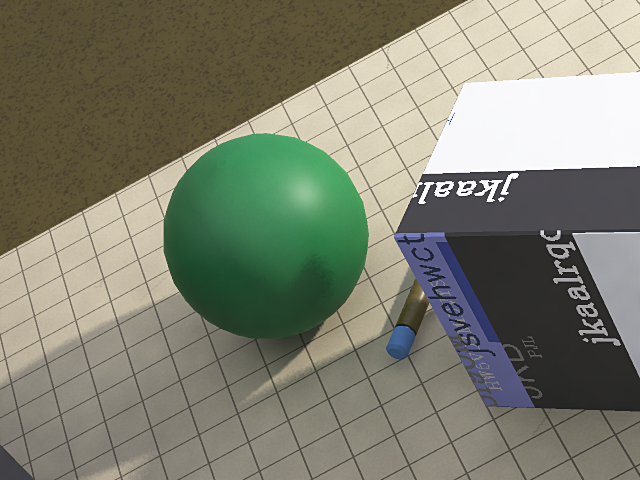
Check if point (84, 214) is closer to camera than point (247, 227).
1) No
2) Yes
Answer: 1) No
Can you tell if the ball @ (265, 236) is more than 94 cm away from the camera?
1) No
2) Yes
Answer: 1) No
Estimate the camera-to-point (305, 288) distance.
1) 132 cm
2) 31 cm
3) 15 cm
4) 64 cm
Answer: 4) 64 cm
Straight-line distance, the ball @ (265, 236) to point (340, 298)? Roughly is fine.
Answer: 4 cm
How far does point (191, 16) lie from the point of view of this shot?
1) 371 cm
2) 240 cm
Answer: 2) 240 cm
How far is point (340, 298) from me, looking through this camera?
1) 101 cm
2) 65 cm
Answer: 2) 65 cm
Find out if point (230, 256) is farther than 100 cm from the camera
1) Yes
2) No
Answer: 2) No
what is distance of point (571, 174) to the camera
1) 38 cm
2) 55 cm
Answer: 2) 55 cm
